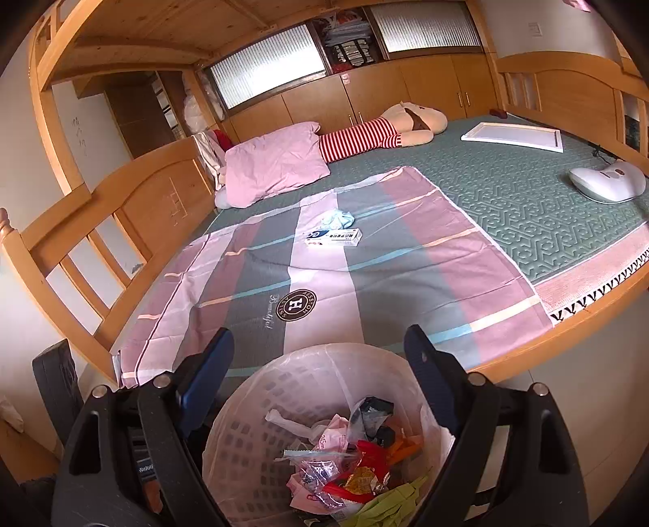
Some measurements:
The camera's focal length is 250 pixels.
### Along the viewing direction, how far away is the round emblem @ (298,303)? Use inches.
18.1in

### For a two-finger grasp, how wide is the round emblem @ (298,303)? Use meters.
0.082m

